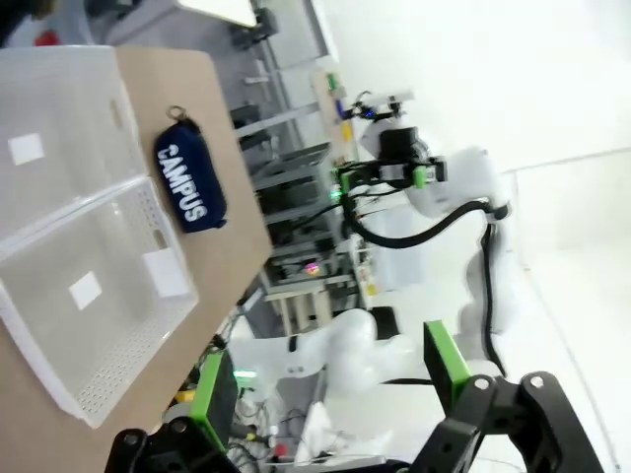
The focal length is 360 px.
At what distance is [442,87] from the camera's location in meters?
2.978

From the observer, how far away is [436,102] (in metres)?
3.049

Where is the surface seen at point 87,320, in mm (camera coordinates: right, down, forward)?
(-322, 111, 444)

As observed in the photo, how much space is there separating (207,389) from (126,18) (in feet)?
6.916

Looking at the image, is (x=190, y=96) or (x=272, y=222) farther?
(x=272, y=222)

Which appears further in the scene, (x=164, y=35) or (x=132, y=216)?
(x=164, y=35)

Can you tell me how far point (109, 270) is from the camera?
51.5 cm

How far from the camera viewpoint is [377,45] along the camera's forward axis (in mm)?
2989

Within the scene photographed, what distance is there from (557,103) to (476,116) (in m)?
0.893

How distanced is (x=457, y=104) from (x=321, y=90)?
159.3cm

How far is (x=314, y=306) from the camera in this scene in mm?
2224

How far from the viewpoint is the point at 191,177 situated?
0.605m

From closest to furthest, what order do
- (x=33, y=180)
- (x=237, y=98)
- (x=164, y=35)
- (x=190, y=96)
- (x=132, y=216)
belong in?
(x=33, y=180)
(x=132, y=216)
(x=190, y=96)
(x=164, y=35)
(x=237, y=98)

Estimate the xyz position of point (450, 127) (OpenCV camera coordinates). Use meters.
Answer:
(1.342, -1.108, 3.097)

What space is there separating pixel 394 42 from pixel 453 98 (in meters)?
0.756

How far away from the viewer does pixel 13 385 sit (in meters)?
0.277

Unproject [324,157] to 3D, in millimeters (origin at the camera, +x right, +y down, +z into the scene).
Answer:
(103, -553, 2222)

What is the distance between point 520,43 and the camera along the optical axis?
259.5 centimetres

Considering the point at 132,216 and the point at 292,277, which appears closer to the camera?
the point at 132,216

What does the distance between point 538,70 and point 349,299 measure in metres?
2.808

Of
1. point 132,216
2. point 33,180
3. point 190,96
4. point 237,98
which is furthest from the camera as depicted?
point 237,98

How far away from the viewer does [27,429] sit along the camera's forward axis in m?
0.276

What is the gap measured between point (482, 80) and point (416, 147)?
3086mm
